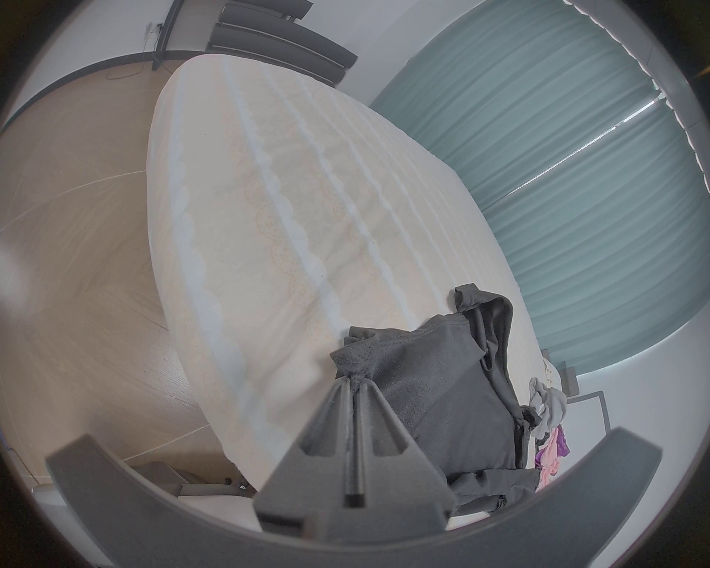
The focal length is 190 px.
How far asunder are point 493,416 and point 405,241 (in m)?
0.303

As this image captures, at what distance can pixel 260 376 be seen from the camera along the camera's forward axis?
94 millimetres

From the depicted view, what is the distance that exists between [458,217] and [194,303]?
584 millimetres

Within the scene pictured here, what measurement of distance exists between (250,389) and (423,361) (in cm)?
12.7

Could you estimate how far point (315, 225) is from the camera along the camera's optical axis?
0.155m

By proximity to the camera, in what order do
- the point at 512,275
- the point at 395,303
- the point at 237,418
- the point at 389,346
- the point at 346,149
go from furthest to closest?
1. the point at 512,275
2. the point at 346,149
3. the point at 395,303
4. the point at 389,346
5. the point at 237,418

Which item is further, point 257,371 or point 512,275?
point 512,275

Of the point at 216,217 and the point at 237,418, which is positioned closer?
the point at 237,418

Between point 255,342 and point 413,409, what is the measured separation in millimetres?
118

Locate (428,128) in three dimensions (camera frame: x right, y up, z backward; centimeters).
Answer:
(67.2, 140.8, -136.5)

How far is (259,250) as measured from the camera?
4.66 inches

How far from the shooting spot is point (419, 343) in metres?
0.159

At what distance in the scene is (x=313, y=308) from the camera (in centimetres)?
12.7

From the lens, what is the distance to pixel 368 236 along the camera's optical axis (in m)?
0.191

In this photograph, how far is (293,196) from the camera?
5.97 inches

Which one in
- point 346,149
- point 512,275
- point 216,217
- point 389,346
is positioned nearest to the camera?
point 216,217

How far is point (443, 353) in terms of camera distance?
0.162 m

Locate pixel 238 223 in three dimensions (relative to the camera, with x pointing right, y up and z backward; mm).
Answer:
(-79, 42, -116)

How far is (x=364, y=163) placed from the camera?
0.254 m

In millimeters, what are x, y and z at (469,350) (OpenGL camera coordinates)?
(131, -76, -192)

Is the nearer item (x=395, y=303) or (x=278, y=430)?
(x=278, y=430)

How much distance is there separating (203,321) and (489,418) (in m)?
0.355

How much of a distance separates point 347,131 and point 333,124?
0.028 meters
